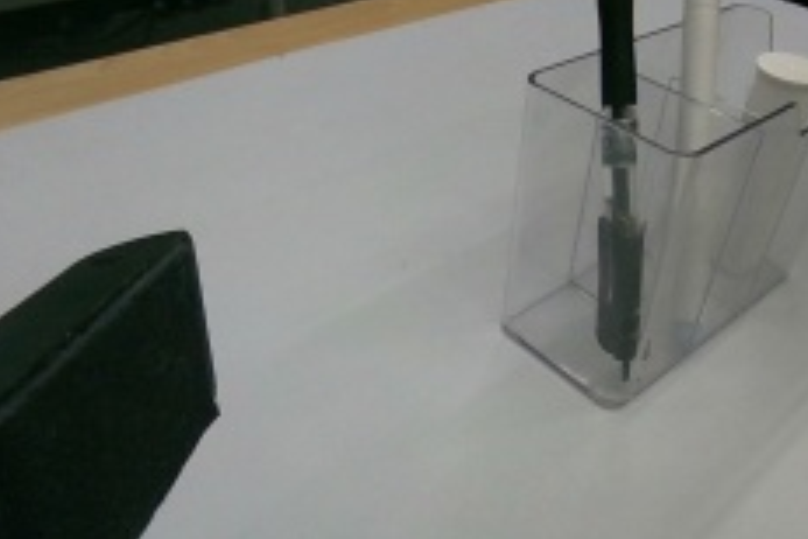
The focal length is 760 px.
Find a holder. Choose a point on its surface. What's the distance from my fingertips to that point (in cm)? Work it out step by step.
Where the fingertips would meet: pixel (567, 311), depth ≈ 11.2 cm
Holder: pixel (732, 166), depth ≈ 22.3 cm
Forward = object depth - fingertip depth = 22.3 - 11.2 = 11.1 cm
Right of the fingertips ≈ 5.8 cm
Down from the fingertips ≈ -4.1 cm
Straight-line distance = √(forward² + right² + down²) = √(11.1² + 5.8² + (-4.1)²) = 13.2 cm
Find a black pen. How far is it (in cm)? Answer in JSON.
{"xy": [620, 229], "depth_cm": 22.7}
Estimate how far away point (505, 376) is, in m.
0.276
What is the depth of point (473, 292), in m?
0.312
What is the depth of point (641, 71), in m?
0.274
